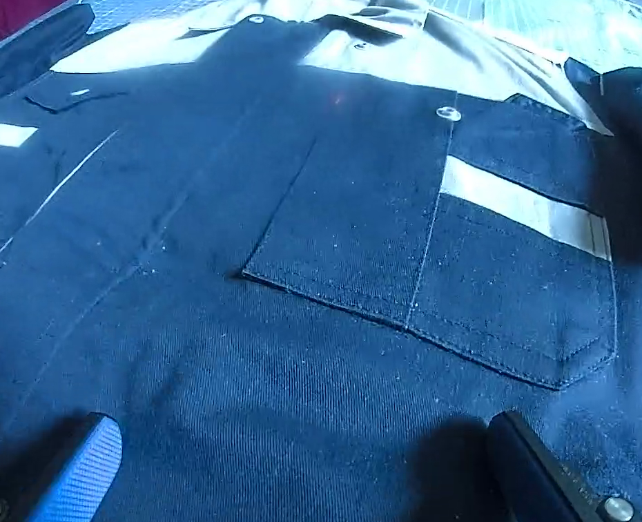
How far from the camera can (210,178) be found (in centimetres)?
17.4

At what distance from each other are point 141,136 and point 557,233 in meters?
0.197

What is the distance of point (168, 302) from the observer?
132 millimetres

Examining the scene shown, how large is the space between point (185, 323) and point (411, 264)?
2.97 inches

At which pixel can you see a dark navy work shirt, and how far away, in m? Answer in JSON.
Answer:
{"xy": [306, 291], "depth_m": 0.135}

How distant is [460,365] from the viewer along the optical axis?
0.117 meters

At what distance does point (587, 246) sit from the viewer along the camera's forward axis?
0.144 meters

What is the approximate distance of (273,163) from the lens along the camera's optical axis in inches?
7.00

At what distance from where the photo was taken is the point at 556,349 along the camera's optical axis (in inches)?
4.67

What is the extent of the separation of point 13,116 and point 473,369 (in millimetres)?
331

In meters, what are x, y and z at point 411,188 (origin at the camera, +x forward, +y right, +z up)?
(0.163, 0.035, 0.028)

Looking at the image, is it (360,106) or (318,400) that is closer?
(318,400)

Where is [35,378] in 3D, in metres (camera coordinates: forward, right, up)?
(0.111, -0.091, -0.036)

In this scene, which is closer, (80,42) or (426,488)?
(426,488)

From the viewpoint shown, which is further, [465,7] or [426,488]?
[465,7]

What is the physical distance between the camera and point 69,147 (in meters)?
0.201

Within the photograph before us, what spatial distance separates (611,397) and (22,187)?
0.879ft

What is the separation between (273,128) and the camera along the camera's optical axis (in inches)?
7.70
